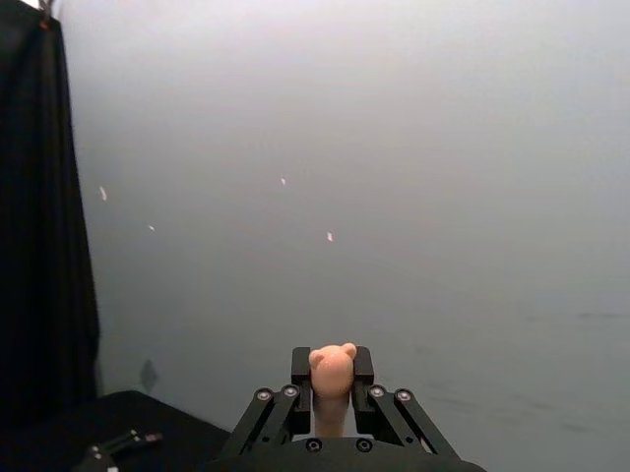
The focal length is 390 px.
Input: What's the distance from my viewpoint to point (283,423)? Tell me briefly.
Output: Roughly 4.7 in.
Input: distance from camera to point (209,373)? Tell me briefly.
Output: Close to 28.6 in.
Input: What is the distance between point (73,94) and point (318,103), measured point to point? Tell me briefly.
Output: Looks like 28.7 in.
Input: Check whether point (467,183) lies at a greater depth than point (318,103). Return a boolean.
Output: false
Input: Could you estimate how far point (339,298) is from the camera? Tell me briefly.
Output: About 21.6 in.
